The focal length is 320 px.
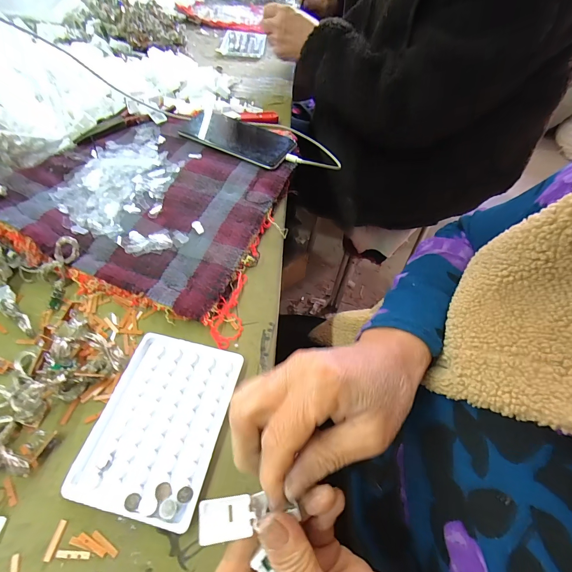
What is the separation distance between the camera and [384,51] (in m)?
0.53

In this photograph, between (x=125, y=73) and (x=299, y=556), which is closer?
(x=299, y=556)

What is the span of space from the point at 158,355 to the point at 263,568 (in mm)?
179

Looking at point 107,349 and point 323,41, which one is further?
point 323,41

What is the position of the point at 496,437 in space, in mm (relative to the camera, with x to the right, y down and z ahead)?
(132, 95, 201)

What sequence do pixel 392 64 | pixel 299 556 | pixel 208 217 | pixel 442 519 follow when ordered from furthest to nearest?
pixel 392 64, pixel 208 217, pixel 442 519, pixel 299 556

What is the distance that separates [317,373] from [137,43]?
2.558 ft

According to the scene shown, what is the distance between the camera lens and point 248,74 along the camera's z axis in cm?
65.4

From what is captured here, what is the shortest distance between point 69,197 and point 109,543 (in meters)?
0.35

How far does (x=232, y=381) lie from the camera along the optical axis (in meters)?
0.28

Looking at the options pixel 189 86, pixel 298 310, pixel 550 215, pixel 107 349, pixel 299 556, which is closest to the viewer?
pixel 299 556

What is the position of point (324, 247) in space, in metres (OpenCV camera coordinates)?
(0.171, -0.167, 1.404)

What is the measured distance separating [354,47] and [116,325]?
560mm

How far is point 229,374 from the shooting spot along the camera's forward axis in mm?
280

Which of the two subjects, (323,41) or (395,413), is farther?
(323,41)

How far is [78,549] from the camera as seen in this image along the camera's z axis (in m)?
0.21

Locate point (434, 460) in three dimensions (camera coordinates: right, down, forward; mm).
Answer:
(113, 133, 244)

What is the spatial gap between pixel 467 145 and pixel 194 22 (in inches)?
28.88

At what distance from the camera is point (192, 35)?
0.76 metres

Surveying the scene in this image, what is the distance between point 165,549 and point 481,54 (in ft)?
2.16

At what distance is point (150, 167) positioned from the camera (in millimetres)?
419

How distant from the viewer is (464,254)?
307 millimetres

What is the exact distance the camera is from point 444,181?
67.8 centimetres
